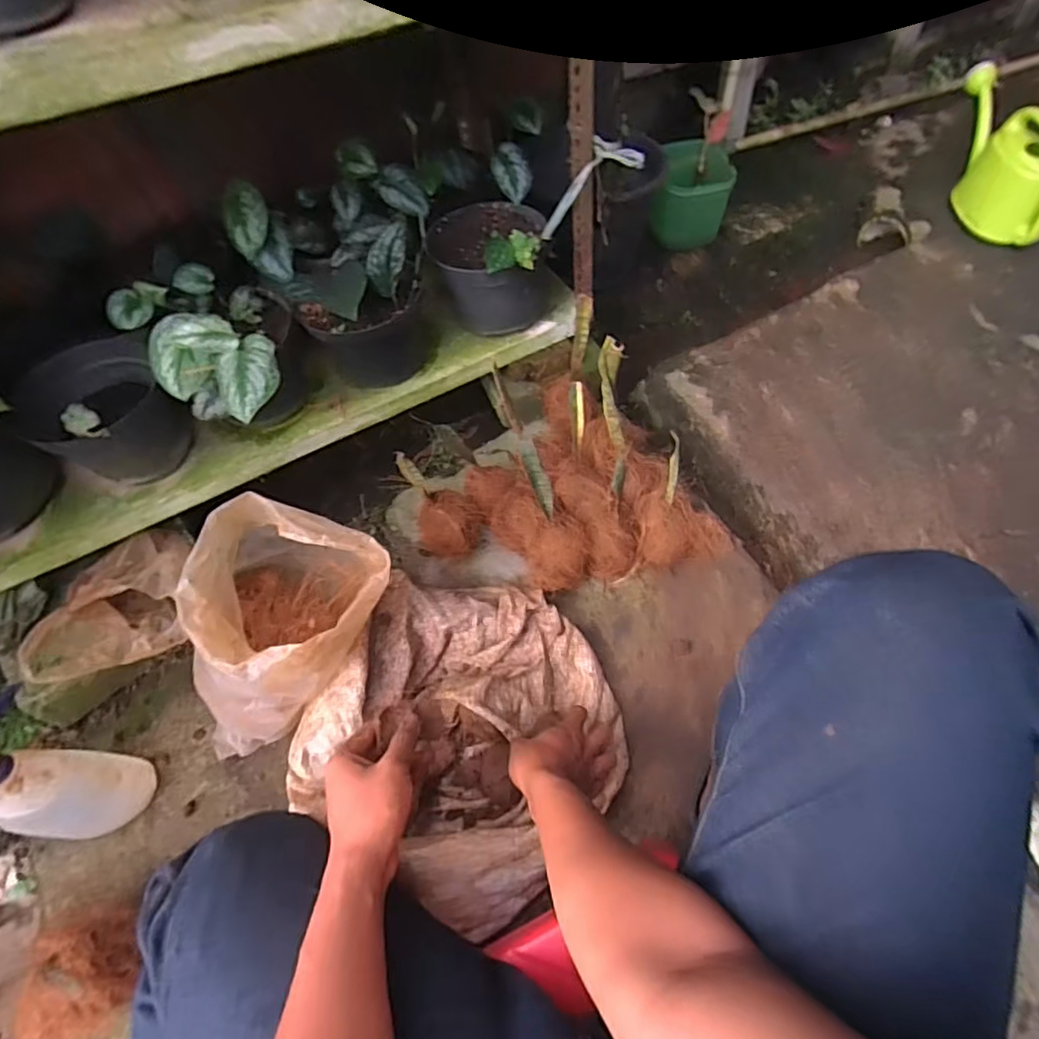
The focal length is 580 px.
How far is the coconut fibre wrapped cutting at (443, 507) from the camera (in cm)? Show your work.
Edge pixels: (403, 454), (431, 556)
True size: about 15.5 cm
Apparent size = sqrt((431 - 403)^2 + (556 - 454)^2) = 106 px
Distance from the camera = focal length * true size / apparent size = 580 * 15.5 / 106 = 84.8 cm
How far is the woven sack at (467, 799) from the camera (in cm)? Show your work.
Edge pixels: (582, 632), (400, 877)
True size: about 37.3 cm
Apparent size = sqrt((582 - 400)^2 + (877 - 632)^2) = 305 px
Distance from the camera = focal length * true size / apparent size = 580 * 37.3 / 305 = 70.9 cm
